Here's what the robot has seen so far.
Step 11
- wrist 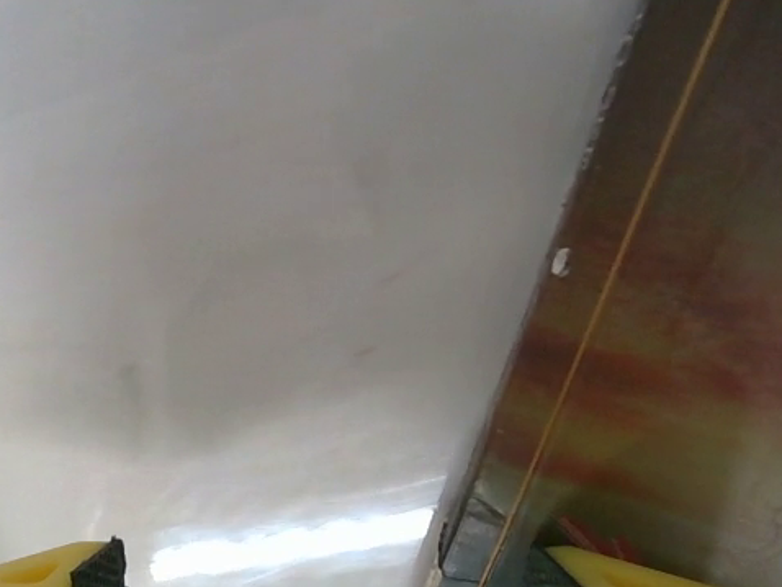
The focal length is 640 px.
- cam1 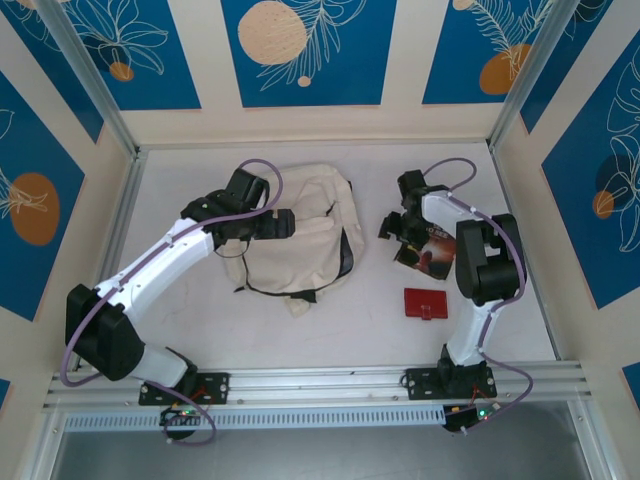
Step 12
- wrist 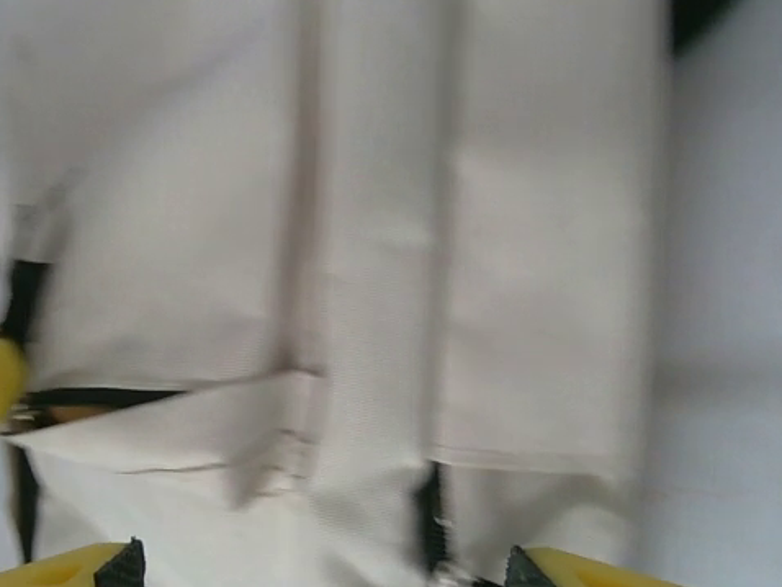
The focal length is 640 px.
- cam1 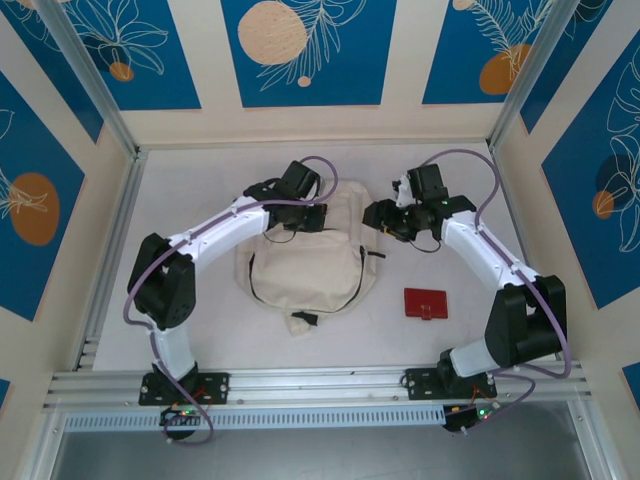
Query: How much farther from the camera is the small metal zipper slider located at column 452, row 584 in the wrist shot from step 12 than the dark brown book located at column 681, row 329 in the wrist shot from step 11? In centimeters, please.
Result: 8.6 cm
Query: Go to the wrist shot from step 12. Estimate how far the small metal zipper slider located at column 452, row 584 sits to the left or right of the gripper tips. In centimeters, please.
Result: right by 3.3 cm
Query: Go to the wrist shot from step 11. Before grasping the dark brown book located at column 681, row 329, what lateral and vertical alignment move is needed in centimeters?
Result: right by 4.4 cm and up by 3.8 cm
